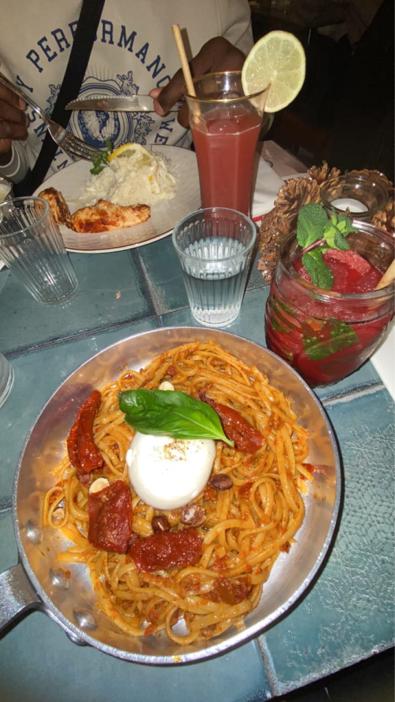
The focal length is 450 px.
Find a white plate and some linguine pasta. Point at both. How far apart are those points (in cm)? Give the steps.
White plate: pixel (158, 211), depth ≈ 50.5 cm
Linguine pasta: pixel (226, 512), depth ≈ 30.5 cm
Offset across the image ≈ 27.4 cm
Depth offset = 50.5 − 30.5 = 20.0 cm
Total distance = √(offset across the image² + depth offset²) = √(27.4² + 20.0²) = 33.9 cm
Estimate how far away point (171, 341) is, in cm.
35.9
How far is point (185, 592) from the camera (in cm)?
28.2
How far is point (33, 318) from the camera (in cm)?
43.7
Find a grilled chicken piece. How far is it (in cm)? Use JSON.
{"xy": [93, 214], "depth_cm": 48.1}
